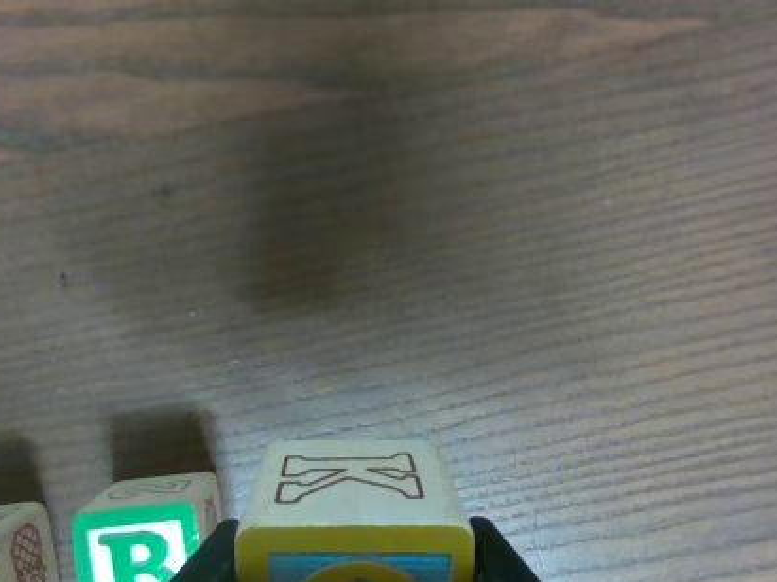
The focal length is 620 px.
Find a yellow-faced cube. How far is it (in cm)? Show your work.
Position in the image: (356, 545)
Edges: (237, 561), (473, 561)
Span in the image = 473 − 237 = 236 px
Real span ≈ 2.9 cm
Depth = focal length × real span ÷ span in the image = 620 × 2.9 ÷ 236 = 7.6 cm
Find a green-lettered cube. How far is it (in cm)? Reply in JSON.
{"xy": [144, 522], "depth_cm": 14.6}
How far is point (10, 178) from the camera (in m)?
0.171
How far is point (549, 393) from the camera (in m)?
0.177
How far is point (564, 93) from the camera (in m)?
0.174
